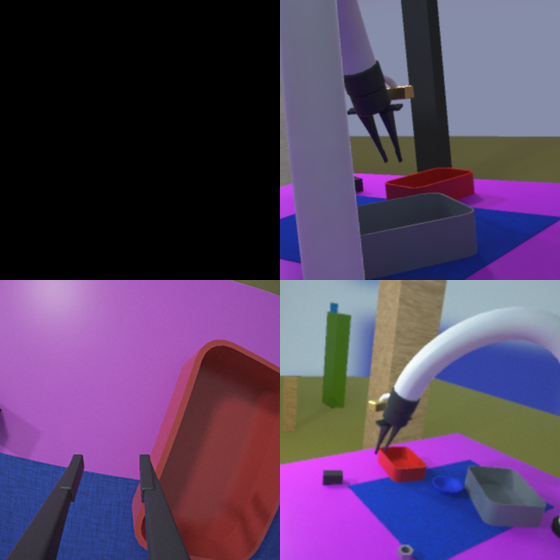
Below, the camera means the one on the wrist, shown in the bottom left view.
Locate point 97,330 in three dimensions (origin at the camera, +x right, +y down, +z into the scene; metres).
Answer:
(-0.034, -0.072, 0.177)

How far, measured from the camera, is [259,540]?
14.6 cm

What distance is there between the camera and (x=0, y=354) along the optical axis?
0.560ft

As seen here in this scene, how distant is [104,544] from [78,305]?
0.201m

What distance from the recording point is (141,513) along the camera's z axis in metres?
0.139

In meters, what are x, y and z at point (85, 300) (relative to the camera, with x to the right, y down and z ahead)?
(-0.045, -0.100, 0.175)

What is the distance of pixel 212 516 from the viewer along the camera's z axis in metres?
0.181

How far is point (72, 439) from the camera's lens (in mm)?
176

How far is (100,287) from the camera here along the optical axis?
0.176m

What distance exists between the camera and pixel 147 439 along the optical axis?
0.180 m

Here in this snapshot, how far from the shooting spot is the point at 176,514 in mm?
178

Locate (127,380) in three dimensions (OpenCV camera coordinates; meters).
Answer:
(-0.010, -0.030, 0.179)

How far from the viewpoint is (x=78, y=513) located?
0.176 meters

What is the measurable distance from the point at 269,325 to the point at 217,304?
0.055 metres
